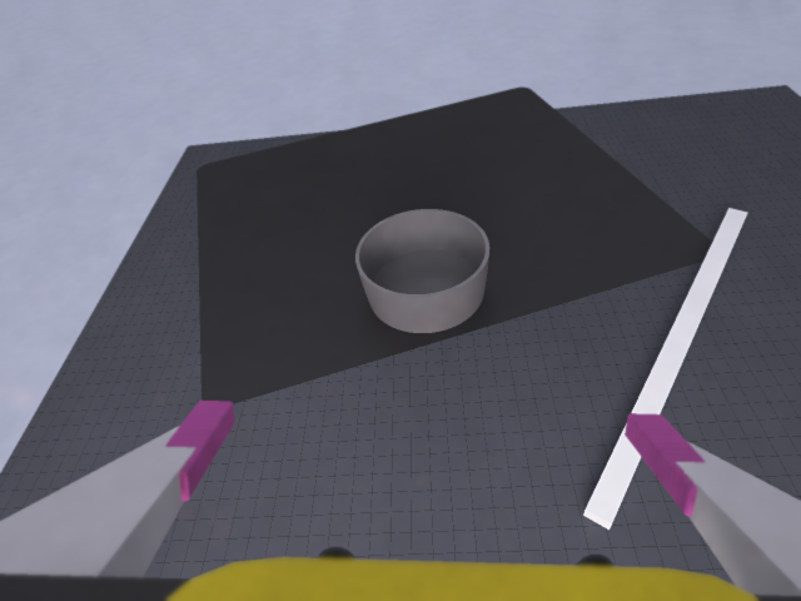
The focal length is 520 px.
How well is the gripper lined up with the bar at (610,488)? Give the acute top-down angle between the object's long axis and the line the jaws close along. 55 degrees
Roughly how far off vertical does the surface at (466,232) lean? 4 degrees
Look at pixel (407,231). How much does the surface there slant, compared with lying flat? 85 degrees
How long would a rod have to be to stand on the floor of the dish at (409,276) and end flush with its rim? 35 mm
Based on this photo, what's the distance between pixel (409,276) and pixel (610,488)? 197 mm
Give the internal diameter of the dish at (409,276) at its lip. 86 mm
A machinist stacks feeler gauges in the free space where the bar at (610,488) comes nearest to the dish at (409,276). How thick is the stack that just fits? 114 mm
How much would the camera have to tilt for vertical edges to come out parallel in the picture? 46 degrees
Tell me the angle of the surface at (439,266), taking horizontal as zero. 0 degrees
